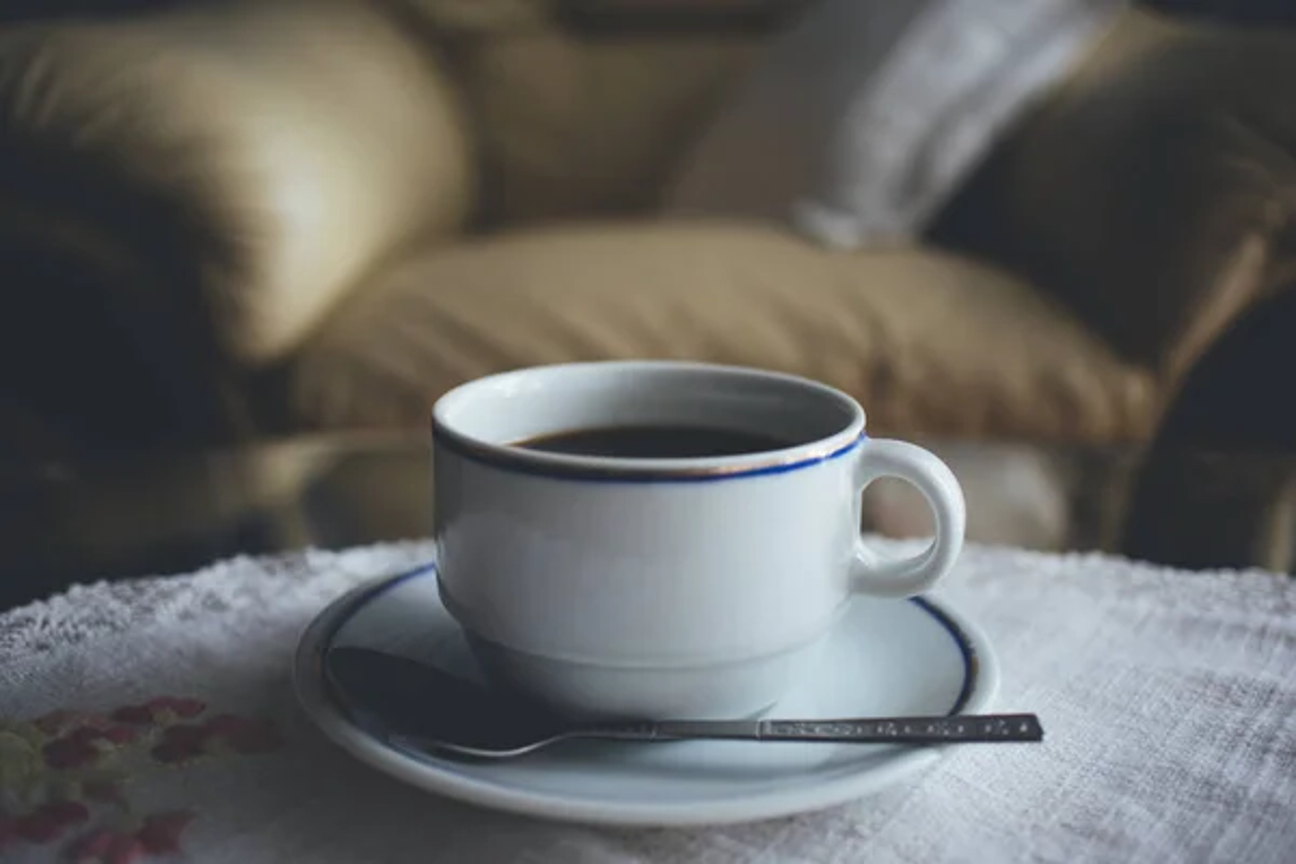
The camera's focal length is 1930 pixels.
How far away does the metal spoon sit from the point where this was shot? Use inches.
Approximately 15.3 in
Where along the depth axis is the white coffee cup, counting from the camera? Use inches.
Approximately 14.9 in
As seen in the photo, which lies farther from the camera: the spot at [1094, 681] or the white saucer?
The spot at [1094, 681]
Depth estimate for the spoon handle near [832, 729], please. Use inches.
Approximately 14.9 in
